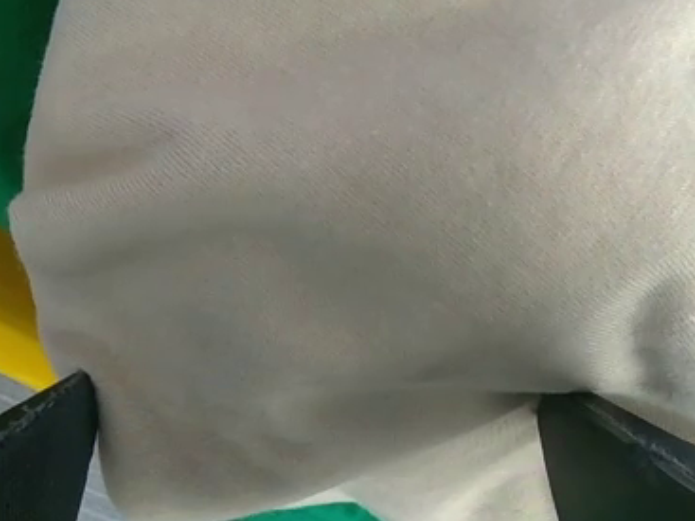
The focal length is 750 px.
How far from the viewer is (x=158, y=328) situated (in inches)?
5.24

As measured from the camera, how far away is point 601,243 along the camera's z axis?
0.379ft

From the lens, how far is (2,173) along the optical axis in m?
0.17

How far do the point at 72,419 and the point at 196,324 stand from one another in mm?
29

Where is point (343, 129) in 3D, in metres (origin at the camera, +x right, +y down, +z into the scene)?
(-0.001, -0.020, 0.117)

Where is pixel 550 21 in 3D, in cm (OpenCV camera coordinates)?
(3.2, -3.7, 11.8)

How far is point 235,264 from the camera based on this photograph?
4.92 inches

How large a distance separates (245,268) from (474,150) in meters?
0.04

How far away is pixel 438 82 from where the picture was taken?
118 millimetres

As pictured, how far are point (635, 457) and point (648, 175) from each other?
0.04 meters

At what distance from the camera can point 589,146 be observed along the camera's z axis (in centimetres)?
11.5

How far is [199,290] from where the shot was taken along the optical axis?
0.420 ft

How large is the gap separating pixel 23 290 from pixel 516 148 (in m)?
0.14

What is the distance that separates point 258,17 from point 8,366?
4.65 inches

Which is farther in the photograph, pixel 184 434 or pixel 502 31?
pixel 184 434

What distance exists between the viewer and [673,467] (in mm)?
96

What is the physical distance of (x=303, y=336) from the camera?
0.13 meters

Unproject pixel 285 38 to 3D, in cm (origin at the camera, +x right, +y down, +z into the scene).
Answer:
(-1.0, -3.6, 12.2)

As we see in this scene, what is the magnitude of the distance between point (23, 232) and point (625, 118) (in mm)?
100

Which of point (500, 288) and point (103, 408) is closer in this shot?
point (500, 288)
